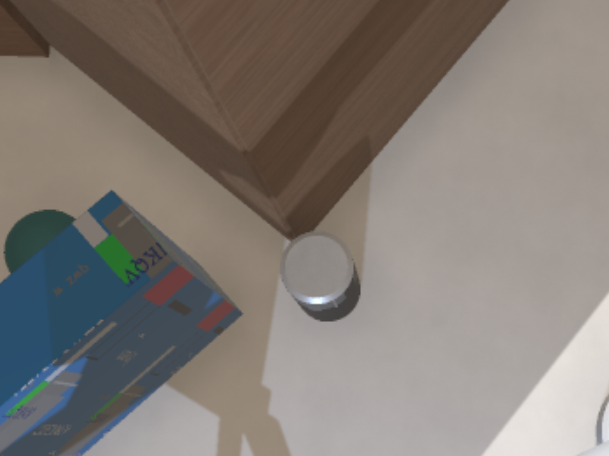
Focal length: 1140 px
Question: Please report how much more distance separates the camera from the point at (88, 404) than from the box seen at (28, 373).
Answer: roughly 14.8 cm

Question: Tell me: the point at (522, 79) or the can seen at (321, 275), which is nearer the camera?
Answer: the can seen at (321, 275)

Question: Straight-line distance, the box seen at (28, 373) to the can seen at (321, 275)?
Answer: roughly 23.1 cm

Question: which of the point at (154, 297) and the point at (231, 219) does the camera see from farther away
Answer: the point at (231, 219)

